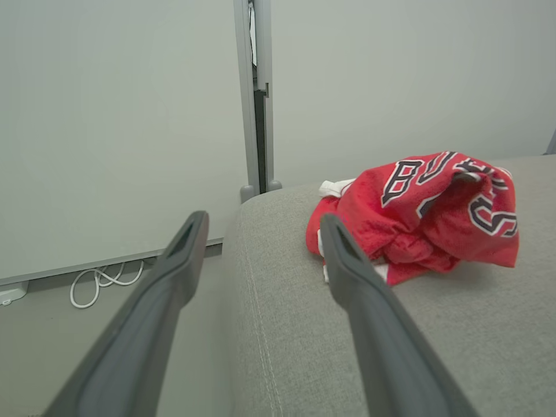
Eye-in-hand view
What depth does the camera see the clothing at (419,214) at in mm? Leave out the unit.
251
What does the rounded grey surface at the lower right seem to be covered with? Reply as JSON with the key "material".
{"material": "fabric"}
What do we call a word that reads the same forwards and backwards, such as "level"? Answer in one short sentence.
It is called a palindrome.
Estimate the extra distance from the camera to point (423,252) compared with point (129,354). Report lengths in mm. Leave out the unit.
213
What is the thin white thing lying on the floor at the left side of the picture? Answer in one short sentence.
It is a looped white cord or cable.
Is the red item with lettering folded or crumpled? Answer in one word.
Crumpled
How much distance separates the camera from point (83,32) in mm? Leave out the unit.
514
